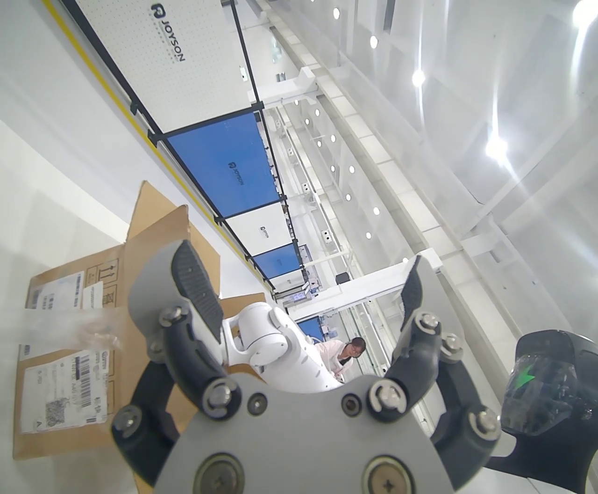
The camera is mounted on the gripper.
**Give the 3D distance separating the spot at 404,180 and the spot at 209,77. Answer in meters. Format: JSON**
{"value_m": 4.849}

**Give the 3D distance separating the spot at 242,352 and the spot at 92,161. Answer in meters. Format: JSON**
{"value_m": 1.696}

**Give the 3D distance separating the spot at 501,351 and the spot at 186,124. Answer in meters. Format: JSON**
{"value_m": 5.991}

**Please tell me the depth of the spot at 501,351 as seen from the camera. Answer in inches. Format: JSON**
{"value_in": 153.2}

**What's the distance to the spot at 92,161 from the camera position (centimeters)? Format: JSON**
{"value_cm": 131.3}

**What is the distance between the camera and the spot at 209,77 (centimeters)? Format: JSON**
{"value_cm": 186.7}

